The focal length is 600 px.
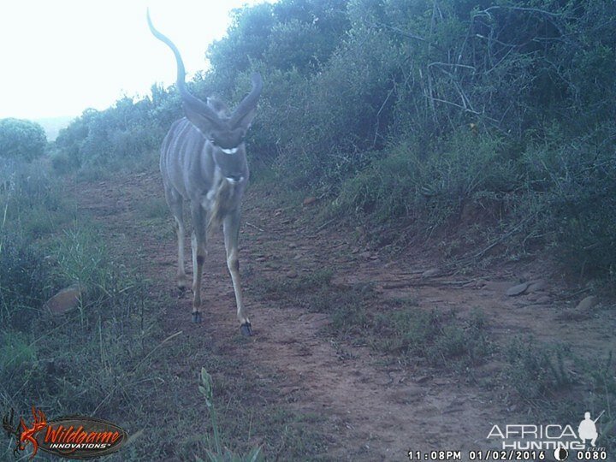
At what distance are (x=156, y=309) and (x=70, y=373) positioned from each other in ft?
6.02

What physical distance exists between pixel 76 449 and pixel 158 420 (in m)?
0.63

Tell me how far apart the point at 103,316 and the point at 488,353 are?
3.47m

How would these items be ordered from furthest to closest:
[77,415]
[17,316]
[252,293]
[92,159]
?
[92,159]
[252,293]
[17,316]
[77,415]

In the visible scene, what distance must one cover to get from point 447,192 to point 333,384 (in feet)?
13.1

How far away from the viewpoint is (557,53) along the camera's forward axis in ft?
29.1

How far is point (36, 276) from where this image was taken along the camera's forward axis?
598 cm

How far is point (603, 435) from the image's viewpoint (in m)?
3.27

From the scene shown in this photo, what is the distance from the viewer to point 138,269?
748 cm

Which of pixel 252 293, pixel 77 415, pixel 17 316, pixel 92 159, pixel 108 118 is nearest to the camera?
pixel 77 415

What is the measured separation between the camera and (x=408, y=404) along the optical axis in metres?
4.18

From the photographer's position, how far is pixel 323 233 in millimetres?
9344

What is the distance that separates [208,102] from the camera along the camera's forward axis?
6.48 meters

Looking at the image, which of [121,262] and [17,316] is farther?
[121,262]

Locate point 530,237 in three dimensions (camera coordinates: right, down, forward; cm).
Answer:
(251, 7, 678)

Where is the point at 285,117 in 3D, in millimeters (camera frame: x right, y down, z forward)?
(-455, -2277, 12102)

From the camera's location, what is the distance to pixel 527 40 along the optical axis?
30.5 ft

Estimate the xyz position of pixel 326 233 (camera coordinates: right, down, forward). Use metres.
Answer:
(0.28, 0.03, 9.31)

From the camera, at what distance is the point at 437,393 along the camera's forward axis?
4285mm

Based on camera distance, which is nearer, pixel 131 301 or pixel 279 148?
pixel 131 301

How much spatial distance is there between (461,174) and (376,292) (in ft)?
7.20

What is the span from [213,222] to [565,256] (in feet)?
11.7

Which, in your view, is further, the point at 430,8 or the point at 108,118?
the point at 108,118
